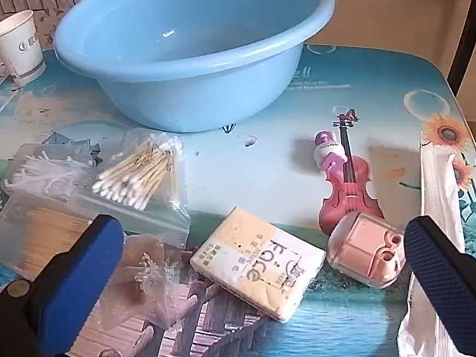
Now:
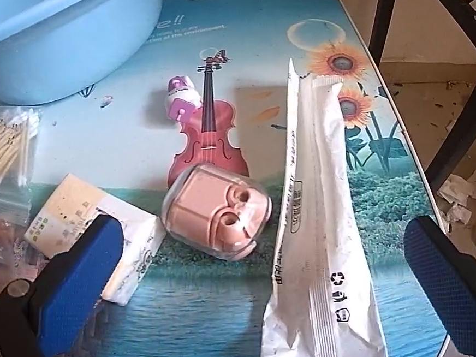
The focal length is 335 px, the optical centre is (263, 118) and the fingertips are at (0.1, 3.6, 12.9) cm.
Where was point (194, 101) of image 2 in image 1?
[343, 156]
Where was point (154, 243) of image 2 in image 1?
[317, 272]
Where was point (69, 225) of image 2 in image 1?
[245, 253]
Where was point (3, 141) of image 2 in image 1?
[156, 165]
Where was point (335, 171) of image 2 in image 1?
[455, 226]
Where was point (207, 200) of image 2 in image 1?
[370, 241]
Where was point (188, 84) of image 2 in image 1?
[334, 140]
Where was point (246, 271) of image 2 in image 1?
[384, 297]
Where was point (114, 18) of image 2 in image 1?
[268, 71]
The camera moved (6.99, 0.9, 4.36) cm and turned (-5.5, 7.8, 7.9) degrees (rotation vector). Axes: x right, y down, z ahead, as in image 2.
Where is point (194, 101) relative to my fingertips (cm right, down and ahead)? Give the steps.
In image 1: (343, 156)
Lens distortion: small
With the camera's turn undone = (343, 156) rotated by (5.5, -7.8, -7.9) degrees = (298, 115)
Shift in x = 298 - 194 = 104 px
Pixels from centre = 298 - 263 = 35 px
Depth = (focal length · move right - pixels from centre · move ahead) / shift = (335 · 6.99 - 35 · 4.36) / 104 = (2341.65 - 152.6) / 104 = 2189.05 / 104 = 21.0 cm
Right of the camera = (x - centre x) · depth / focal length = (194 - 263) · 21.0 / 335 = -4.3 cm
Down from the camera = (y - centre y) · depth / focal length = (101 - 118) · 21.0 / 335 = -1.1 cm
Offset = (right, down, depth) - fingertips = (-4.3, -1.1, 21.0) - (0.1, 3.6, 12.9) = (-4.4, -4.7, 8.1) cm
Between the fingers? no
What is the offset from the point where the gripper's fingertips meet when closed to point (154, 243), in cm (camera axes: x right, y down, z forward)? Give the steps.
In image 1: (317, 272)
Lens distortion: too large to triangulate
Depth ≈ 14.8 cm
Right of the camera ≈ -5.3 cm
Down from the camera ≈ 6.0 cm
Offset = (right, down, depth) - fingertips = (-5.3, 6.0, 14.8) - (0.1, 3.6, 12.9) = (-5.4, 2.4, 1.9) cm
Between the fingers? no
